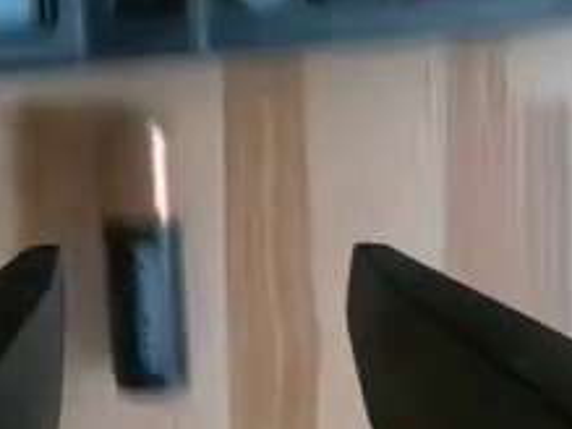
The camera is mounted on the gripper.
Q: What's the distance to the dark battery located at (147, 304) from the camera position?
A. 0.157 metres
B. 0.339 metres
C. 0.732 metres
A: A. 0.157 metres
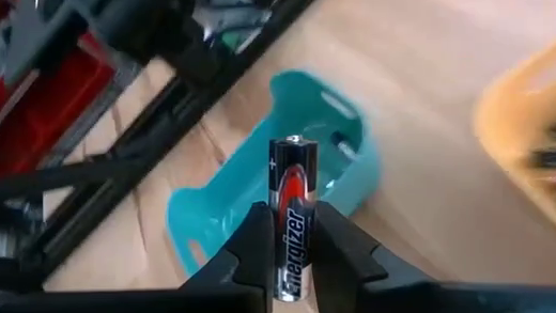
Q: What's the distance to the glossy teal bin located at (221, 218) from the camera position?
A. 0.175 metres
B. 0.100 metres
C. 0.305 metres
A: C. 0.305 metres
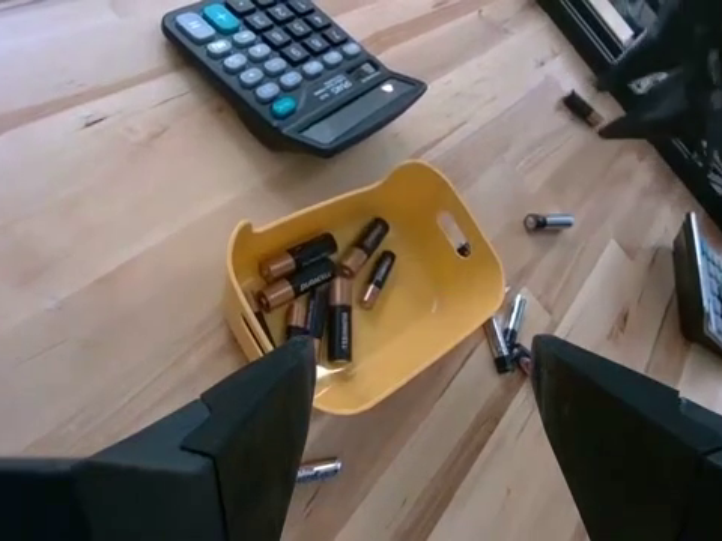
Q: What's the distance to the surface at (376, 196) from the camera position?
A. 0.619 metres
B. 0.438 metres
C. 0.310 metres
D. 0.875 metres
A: C. 0.310 metres
